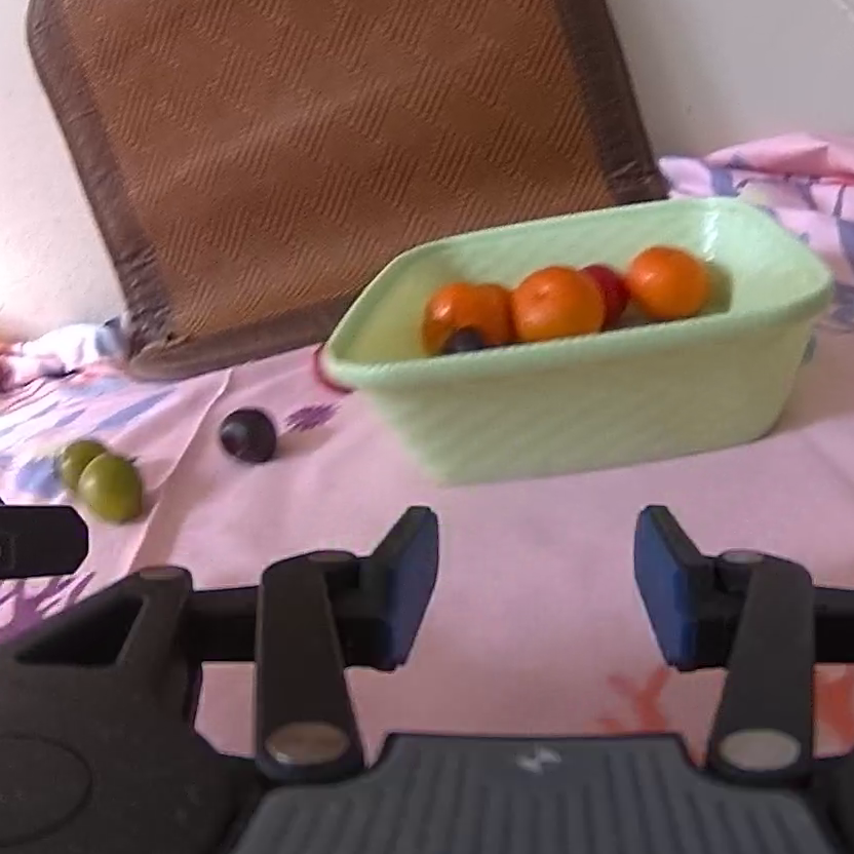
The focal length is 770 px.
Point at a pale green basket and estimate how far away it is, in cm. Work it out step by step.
Position in the image: (582, 425)
Endpoints: (334, 380), (829, 305)
Span in the image = √((829 - 334)² + (380 - 305)²) = 501 px
Physical span ≈ 15.2 cm
Depth = focal length · physical span / span in the image = 770 · 15.2 / 501 = 23.4 cm
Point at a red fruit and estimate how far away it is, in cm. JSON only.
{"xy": [610, 292], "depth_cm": 33.7}
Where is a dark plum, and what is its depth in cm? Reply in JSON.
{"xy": [248, 435], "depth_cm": 29.2}
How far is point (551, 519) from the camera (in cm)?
23.0
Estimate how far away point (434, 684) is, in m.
0.175
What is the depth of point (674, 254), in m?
0.341
